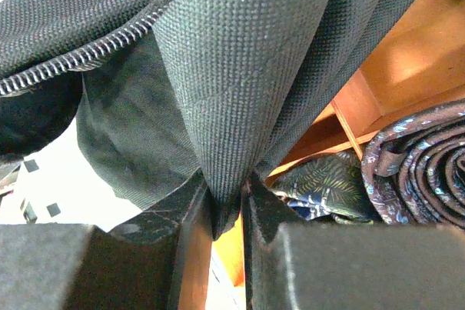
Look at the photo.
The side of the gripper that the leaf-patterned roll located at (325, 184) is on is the right.
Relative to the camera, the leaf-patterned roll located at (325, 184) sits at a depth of 0.17 meters.
